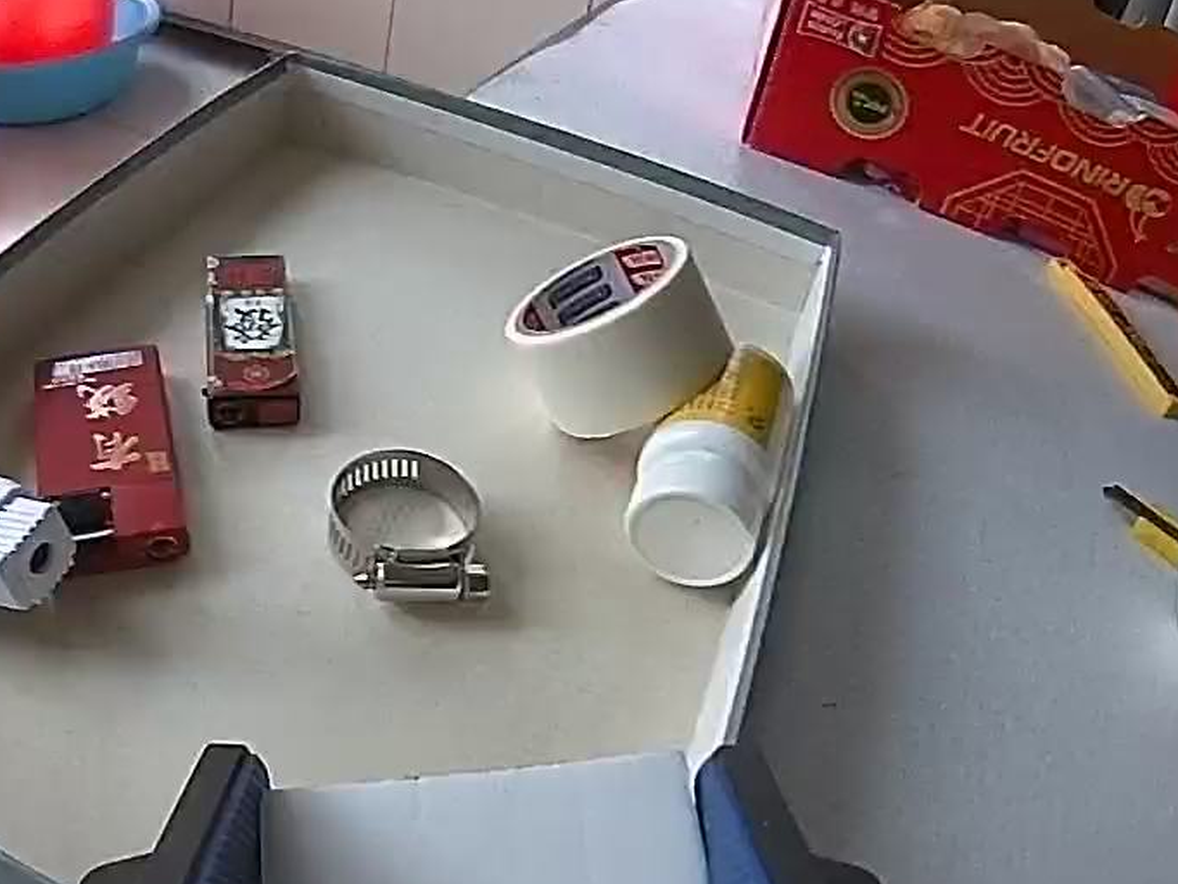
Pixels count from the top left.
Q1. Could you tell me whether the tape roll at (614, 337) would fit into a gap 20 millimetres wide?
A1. no

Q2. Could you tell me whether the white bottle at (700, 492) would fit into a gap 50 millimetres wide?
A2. yes

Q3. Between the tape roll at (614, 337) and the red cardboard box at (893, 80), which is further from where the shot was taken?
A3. red cardboard box

